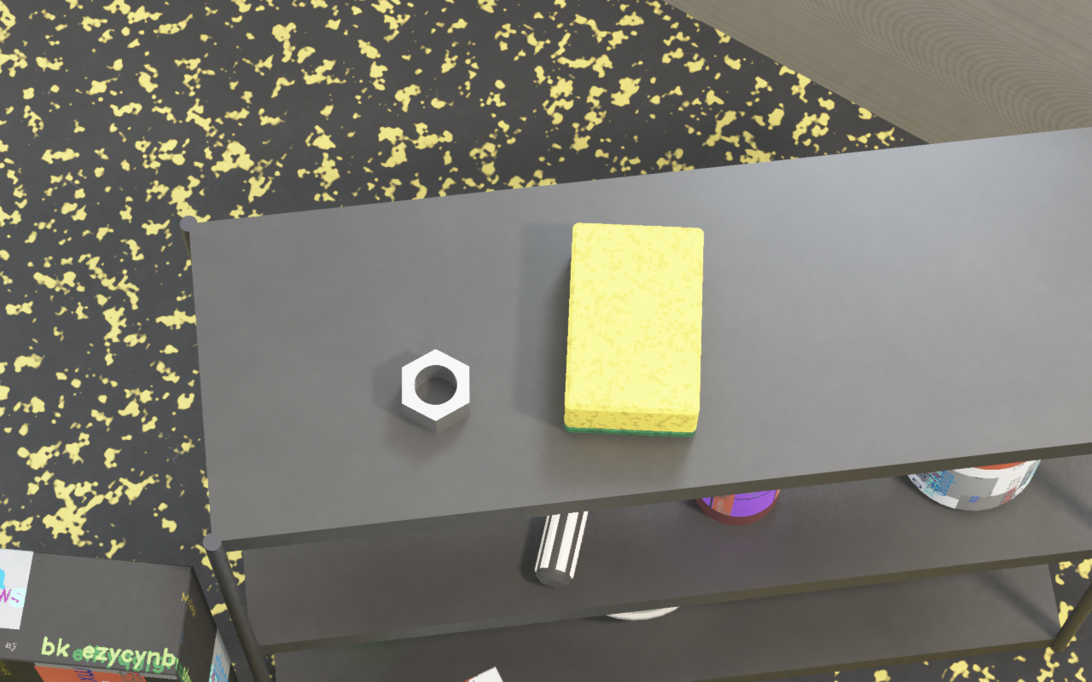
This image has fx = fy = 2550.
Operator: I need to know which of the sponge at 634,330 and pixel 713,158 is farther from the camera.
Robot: pixel 713,158
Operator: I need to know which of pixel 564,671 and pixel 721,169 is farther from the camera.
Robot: pixel 564,671
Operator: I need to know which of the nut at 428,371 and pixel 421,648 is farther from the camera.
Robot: pixel 421,648
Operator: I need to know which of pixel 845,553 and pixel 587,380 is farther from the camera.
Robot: pixel 845,553
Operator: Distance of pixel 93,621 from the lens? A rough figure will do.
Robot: 1.2 meters
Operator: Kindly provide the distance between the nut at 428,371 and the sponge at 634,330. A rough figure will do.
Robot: 0.1 meters
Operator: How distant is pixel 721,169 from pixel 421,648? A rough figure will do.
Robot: 0.4 meters
